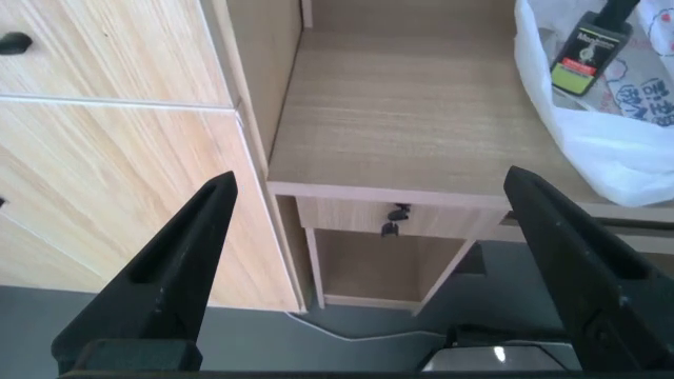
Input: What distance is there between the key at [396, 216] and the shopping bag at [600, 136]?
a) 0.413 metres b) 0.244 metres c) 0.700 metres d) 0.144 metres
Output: b
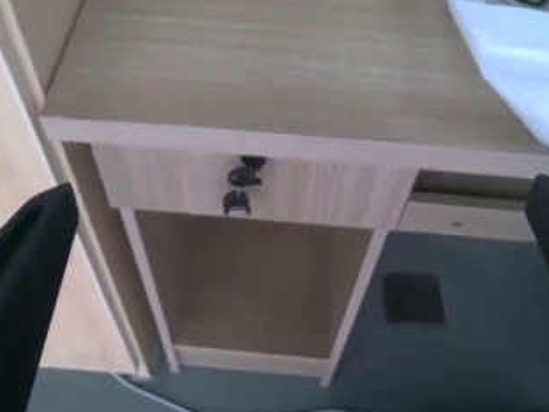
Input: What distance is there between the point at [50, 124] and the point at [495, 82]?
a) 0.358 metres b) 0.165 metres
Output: a
